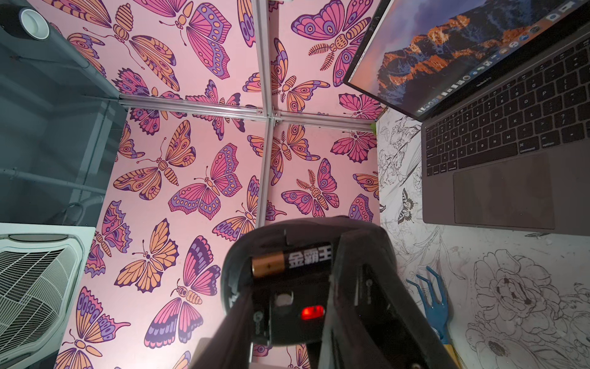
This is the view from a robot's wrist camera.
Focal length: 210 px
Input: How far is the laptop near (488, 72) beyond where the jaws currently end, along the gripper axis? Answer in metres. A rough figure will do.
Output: 0.29 m
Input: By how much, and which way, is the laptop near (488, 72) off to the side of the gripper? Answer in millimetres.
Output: right by 300 mm
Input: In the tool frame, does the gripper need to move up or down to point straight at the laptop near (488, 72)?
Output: up
